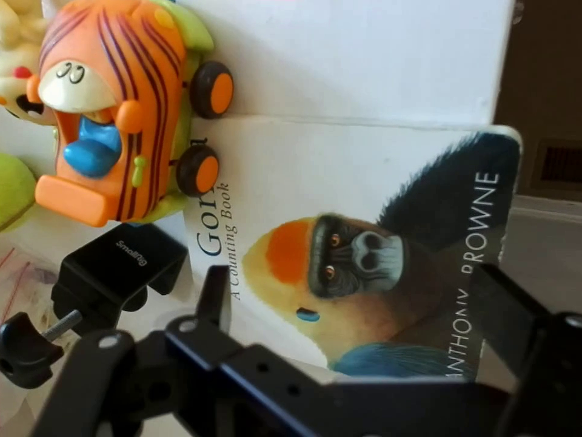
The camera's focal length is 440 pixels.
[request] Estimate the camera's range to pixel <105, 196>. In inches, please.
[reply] From the viewpoint of this photo, pixel <105, 196> is 8.7 in away.
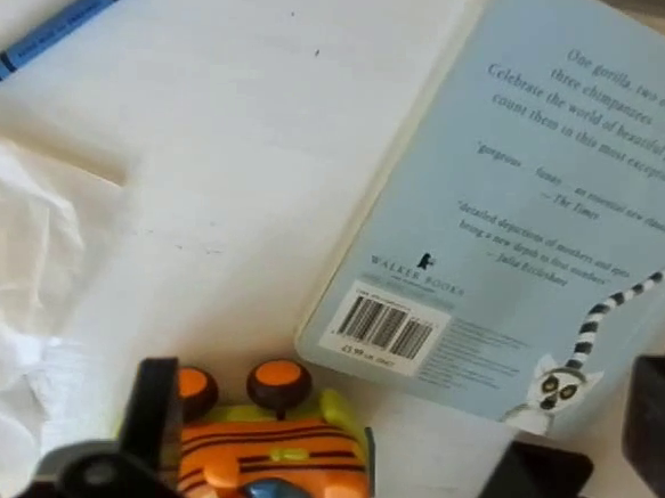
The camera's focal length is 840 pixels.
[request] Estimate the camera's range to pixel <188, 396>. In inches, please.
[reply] From the viewpoint of this photo, pixel <188, 396> is 14.2 in away.
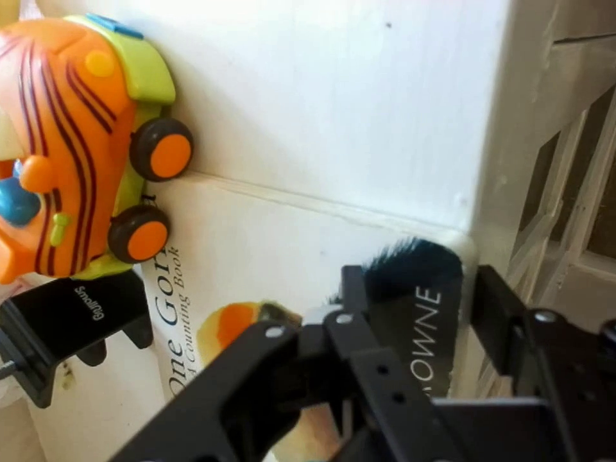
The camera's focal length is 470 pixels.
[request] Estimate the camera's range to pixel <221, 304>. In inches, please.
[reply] From the viewpoint of this photo, pixel <221, 304> is 9.4 in away.
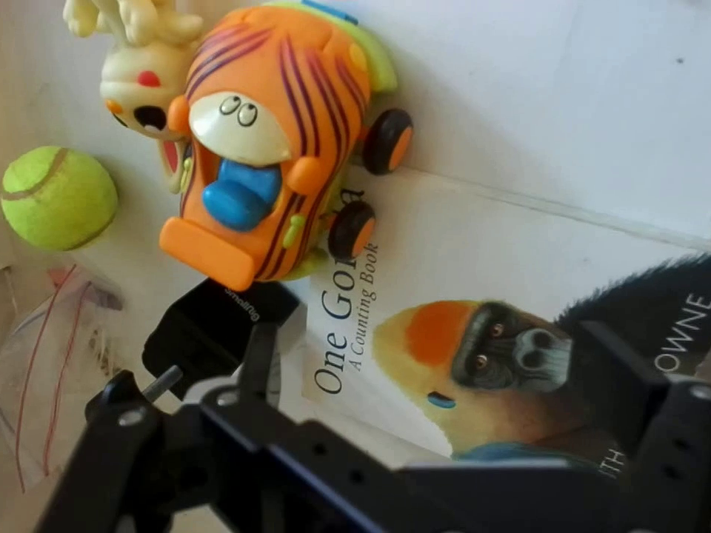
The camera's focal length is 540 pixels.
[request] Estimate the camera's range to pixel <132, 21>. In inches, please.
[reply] From the viewpoint of this photo, pixel <132, 21> is 9.0 in away.
